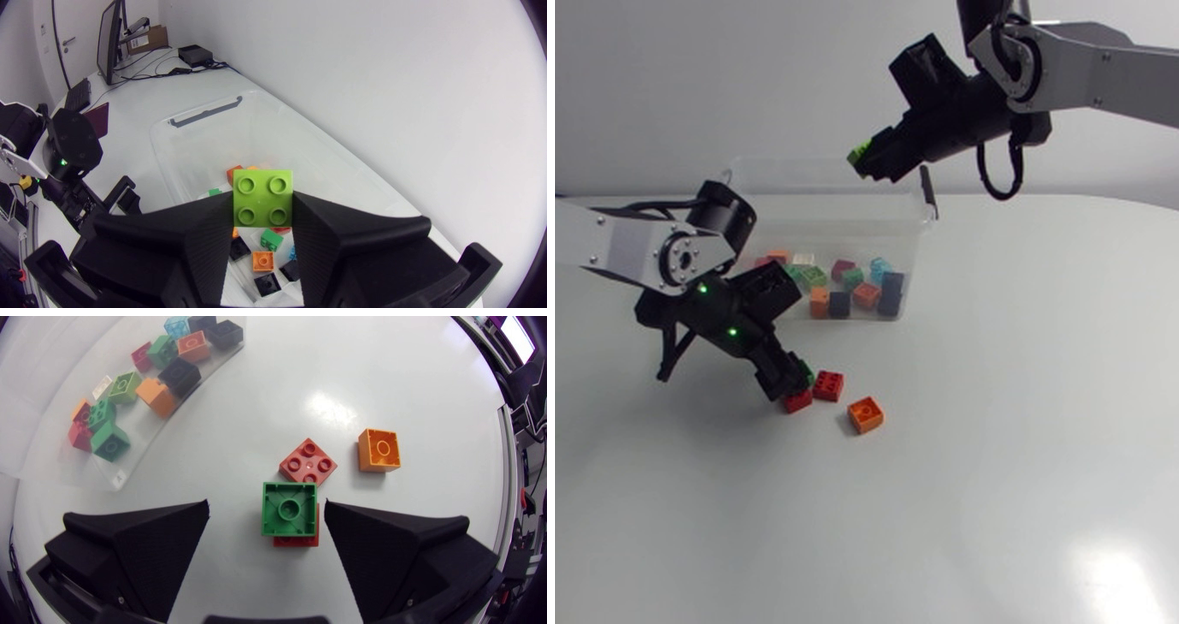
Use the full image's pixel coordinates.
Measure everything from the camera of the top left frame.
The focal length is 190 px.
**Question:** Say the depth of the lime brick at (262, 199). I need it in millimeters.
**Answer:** 97 millimeters or so.

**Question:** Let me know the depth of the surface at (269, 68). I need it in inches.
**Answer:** The depth is 25 inches.

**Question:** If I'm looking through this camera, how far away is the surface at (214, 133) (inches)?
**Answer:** 12 inches from the camera.

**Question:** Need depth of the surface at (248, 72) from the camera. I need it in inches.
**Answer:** Approximately 30 inches.

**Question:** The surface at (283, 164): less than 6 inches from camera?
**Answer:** nope

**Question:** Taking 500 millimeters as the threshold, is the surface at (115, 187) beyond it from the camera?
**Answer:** nope

